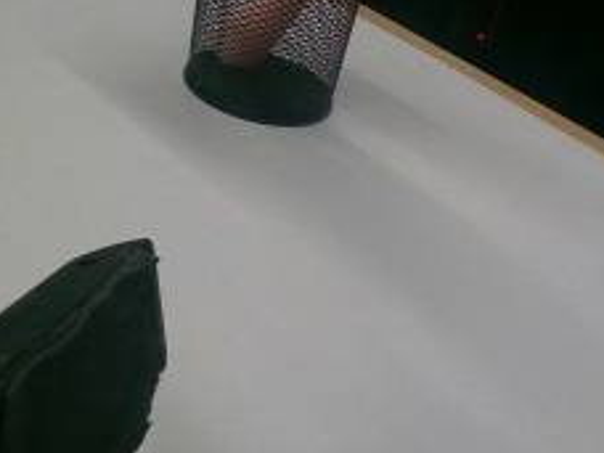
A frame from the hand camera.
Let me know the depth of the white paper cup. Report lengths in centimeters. not in this picture
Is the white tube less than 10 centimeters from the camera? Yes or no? no white tube in this image
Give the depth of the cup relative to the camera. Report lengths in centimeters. 27.1
